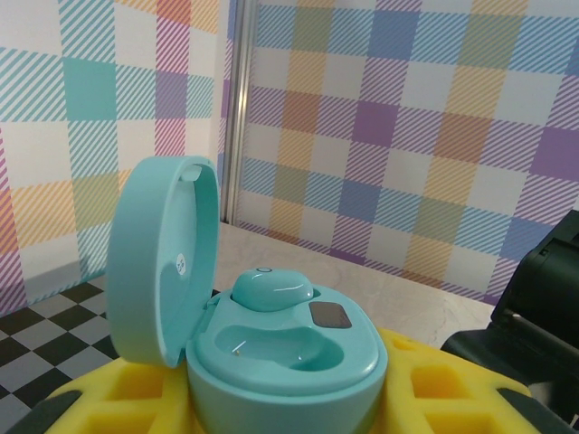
Question: How far off is pixel (456, 198) from whoever took this picture? Reply in plain English.
Answer: Pixel (456, 198) appears at a camera distance of 73.6 cm.

Question: What is the Euclidean distance between pixel (152, 221) and the teal charging case at (289, 357)? Reply in plain English.
Answer: The distance separating pixel (152, 221) and the teal charging case at (289, 357) is roughly 4.0 cm.

Question: distance pixel (233, 91) and pixel (367, 402)
Reply in plain English.
Answer: From pixel (233, 91) to pixel (367, 402) it is 87.5 cm.

Question: Check whether the distance from the camera to the teal charging case at (289, 357) is below 3.3 cm. (Y/N)
Answer: N

Question: What's the distance from my viewpoint to pixel (152, 221)? Reply in plain English.
Answer: Measured from the camera, pixel (152, 221) is 6.3 cm away.

